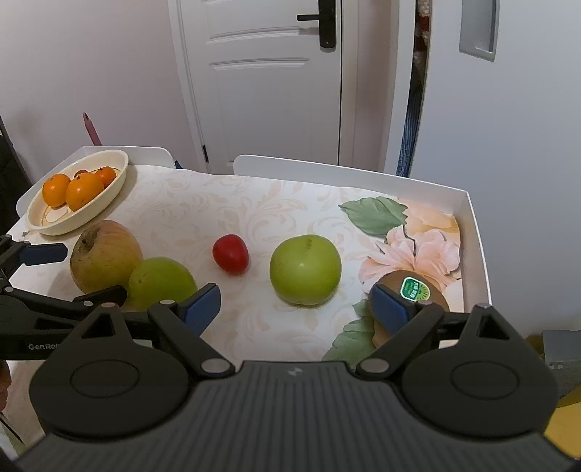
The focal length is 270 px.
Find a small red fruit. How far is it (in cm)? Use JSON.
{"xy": [228, 251], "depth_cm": 21.8}
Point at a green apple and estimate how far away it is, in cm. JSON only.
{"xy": [305, 264], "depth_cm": 17.9}
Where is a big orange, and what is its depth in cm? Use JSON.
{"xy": [85, 186], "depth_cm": 27.1}
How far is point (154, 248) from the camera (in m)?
0.25
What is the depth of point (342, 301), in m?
0.20
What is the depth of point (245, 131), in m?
1.29
